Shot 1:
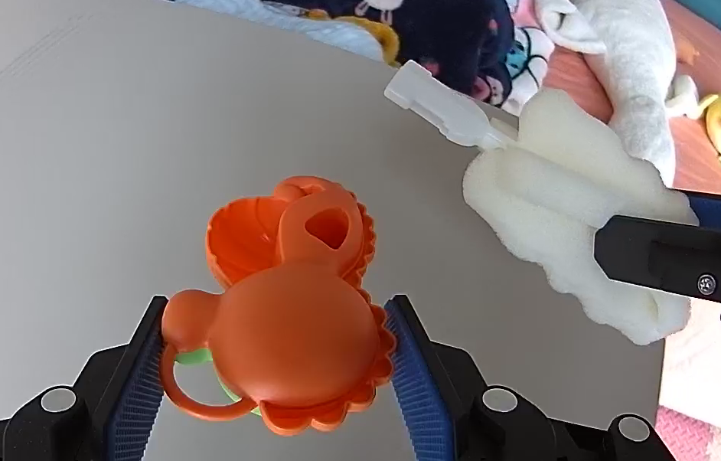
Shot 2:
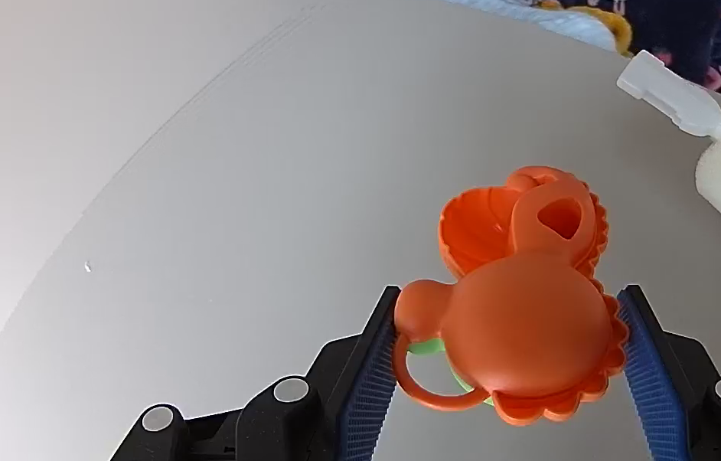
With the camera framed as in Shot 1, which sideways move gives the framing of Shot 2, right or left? Left
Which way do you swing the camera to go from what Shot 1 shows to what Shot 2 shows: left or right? Left
